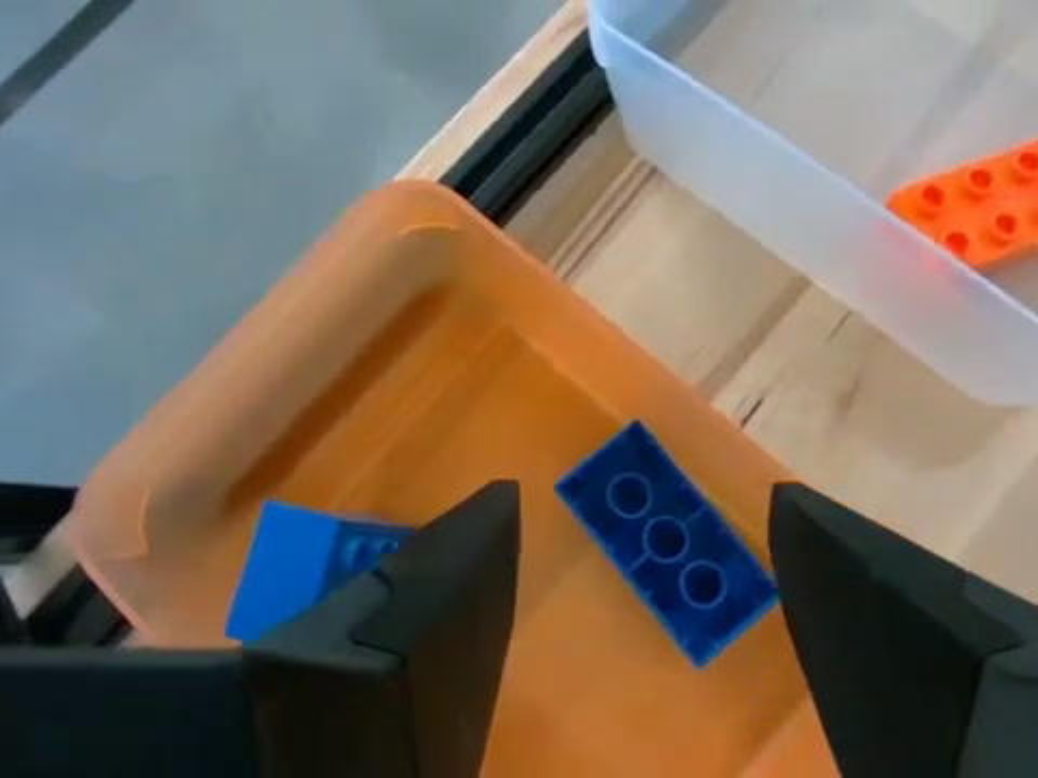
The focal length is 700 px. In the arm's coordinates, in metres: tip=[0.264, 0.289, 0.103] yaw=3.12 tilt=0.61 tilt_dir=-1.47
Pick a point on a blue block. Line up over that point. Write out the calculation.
Blue block: at (671, 543)
Where the gripper would land: (660, 546)
Offset right in the picture ≈ 0.004 m
Offset up in the picture ≈ 0.000 m
Picture right, in the arm's axes = (cos(yaw), sin(yaw)) = (cos(3.12), sin(3.12)) = (-1.000, 0.022)
Picture up, in the arm's axes = (-sin(yaw), cos(yaw)) = (-0.022, -1.000)
Move = offset right × picture right + offset up × picture up = 0.004 × (-1.000, 0.022) + 0.000 × (-0.022, -1.000) = (-0.004, 0.000) m
Goal = tip + move = (0.264, 0.289) + (-0.004, 0.000) = (0.260, 0.289) m
Length of the move = √((-0.004)² + 0.000²) = 0.004 m
Already lined up (within 0.02 m)? 0.004 < 0.02, so yes
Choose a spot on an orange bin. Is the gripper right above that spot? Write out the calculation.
Orange bin: at (422, 377)
Where the gripper would land: (660, 546)
Offset right in the picture ≈ -0.077 m
Offset up in the picture ≈ 0.056 m
Picture right, in the arm's axes = (cos(yaw), sin(yaw)) = (cos(3.12), sin(3.12)) = (-1.000, 0.022)
Picture up, in the arm's axes = (-sin(yaw), cos(yaw)) = (-0.022, -1.000)
Move = offset right × picture right + offset up × picture up = -0.077 × (-1.000, 0.022) + 0.056 × (-0.022, -1.000) = (0.076, -0.058) m
Goal = tip + move = (0.264, 0.289) + (0.076, -0.058) = (0.340, 0.231) m
Length of the move = √(0.076² + (-0.058)²) = 0.096 m
Lined up (within 0.02 m)? 0.096 ≥ 0.02, so no
